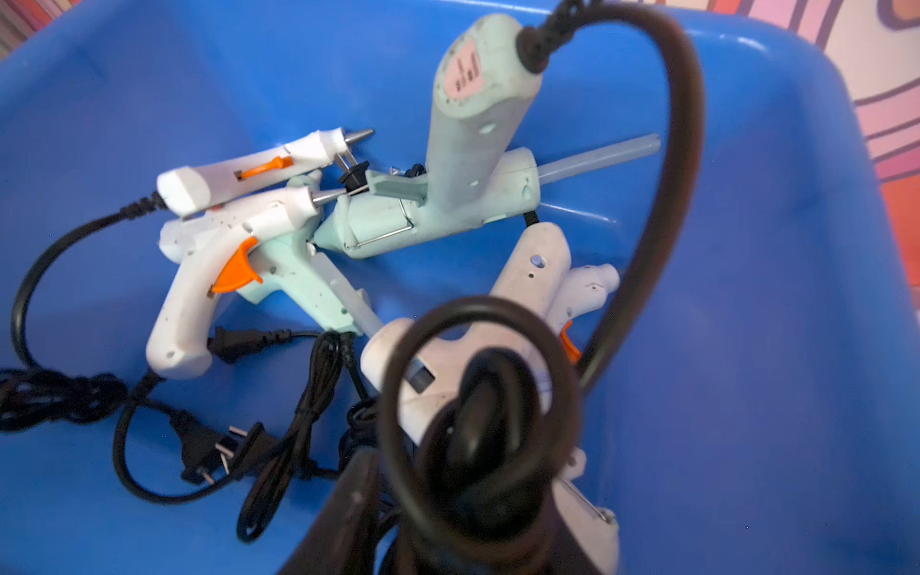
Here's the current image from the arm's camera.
gripper move toward the white hot melt glue gun near (532, 270) - 0.05 m right, 0.01 m up and 0.12 m forward
Euclidean distance to the mint hot melt glue gun near (448, 209) from fingertips - 0.14 m
